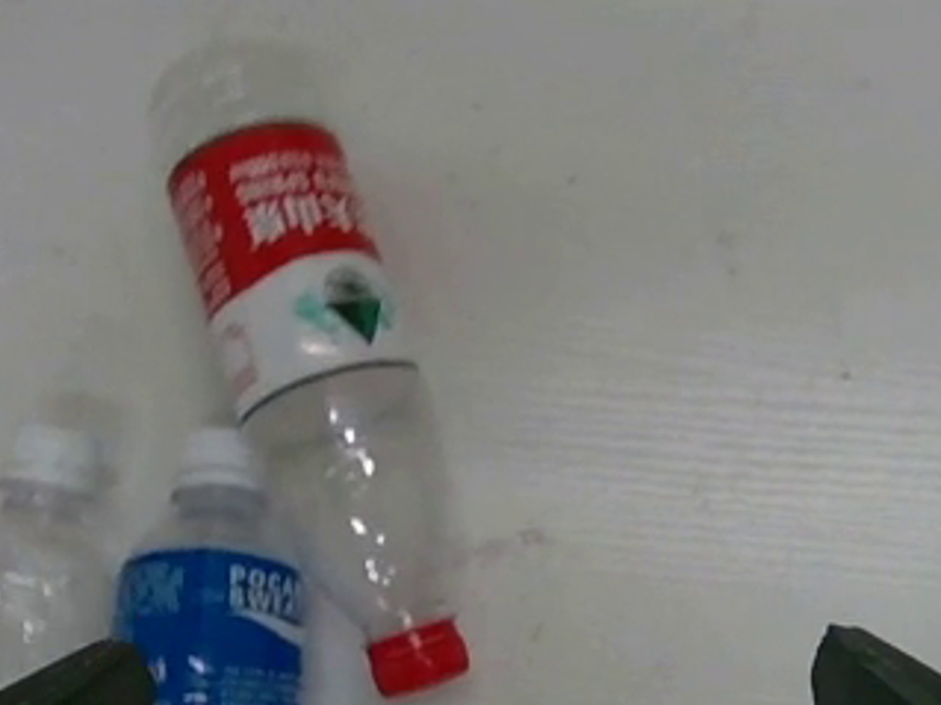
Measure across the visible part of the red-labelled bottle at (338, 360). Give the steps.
True span: about 5.8 cm
Edge pixels: (234, 394), (405, 339)
Span in pixels = sqrt((405 - 234)^2 + (394 - 339)^2) = 180 px
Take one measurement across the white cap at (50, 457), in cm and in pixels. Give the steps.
True span: about 2.8 cm
Edge pixels: (14, 451), (101, 466)
Span in pixels = sqrt((101 - 14)^2 + (466 - 451)^2) = 88 px
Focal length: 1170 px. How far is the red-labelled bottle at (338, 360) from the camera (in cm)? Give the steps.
Depth = focal length * true span / span in pixels = 1170 * 5.8 / 180 = 37.7 cm
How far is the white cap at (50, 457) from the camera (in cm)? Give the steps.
Depth = focal length * true span / span in pixels = 1170 * 2.8 / 88 = 37.2 cm
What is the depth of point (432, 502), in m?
0.409
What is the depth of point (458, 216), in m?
0.436
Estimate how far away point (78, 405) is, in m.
0.435
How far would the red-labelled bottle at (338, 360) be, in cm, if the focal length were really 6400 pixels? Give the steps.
Depth = focal length * true span / span in pixels = 6400 * 5.8 / 180 = 206.2 cm
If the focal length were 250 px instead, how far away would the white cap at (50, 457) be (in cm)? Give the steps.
Depth = focal length * true span / span in pixels = 250 * 2.8 / 88 = 8.0 cm
